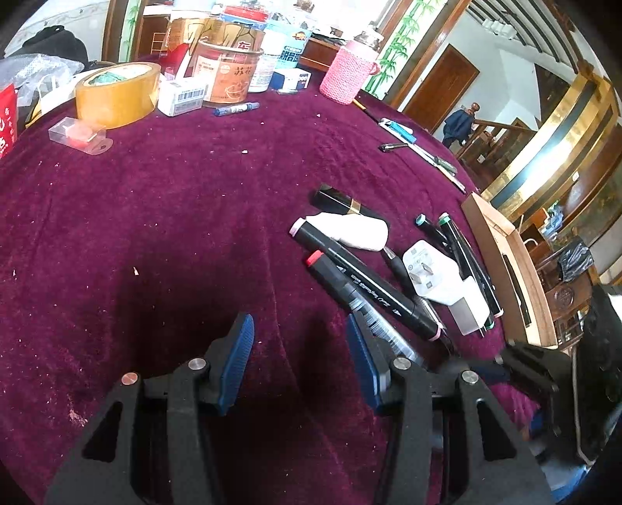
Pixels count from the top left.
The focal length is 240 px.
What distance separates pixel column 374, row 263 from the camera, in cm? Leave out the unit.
19.3
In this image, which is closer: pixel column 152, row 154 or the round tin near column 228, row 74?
pixel column 152, row 154
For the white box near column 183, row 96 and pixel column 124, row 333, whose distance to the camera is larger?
white box near column 183, row 96
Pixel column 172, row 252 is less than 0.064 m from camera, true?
No.
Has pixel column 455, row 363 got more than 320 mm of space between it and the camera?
No.
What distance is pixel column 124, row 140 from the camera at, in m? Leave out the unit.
0.163
